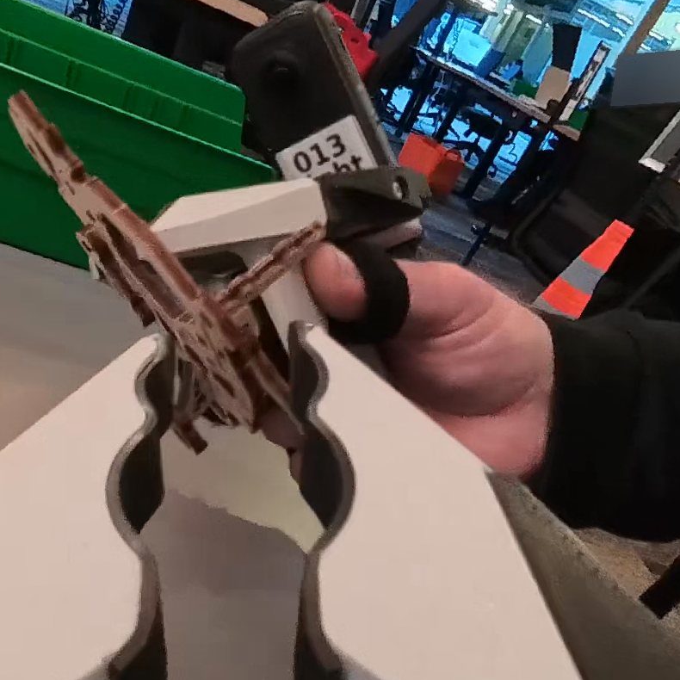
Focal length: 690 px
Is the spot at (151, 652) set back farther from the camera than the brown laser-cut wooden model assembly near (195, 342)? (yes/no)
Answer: No.
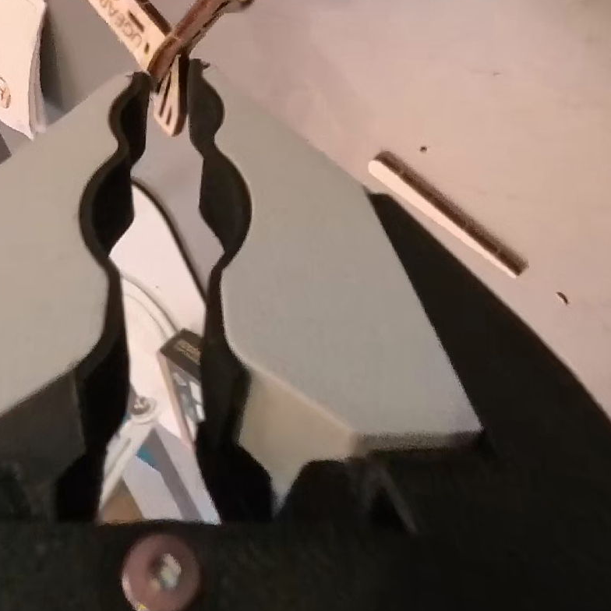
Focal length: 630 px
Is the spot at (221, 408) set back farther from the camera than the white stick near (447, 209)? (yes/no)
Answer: No.
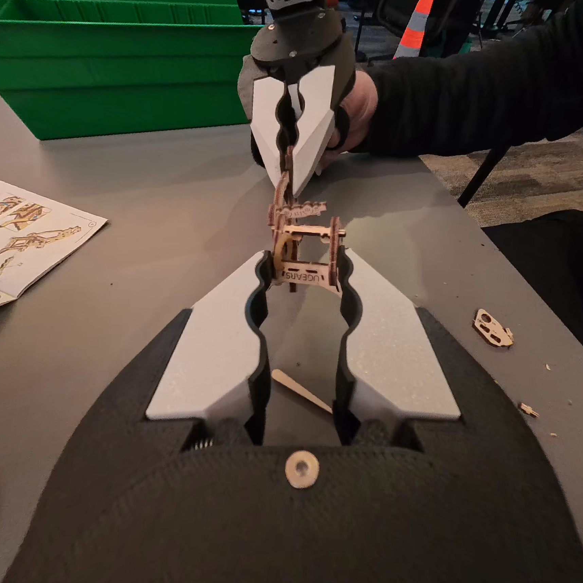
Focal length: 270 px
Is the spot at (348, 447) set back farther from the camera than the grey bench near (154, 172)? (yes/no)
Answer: No.
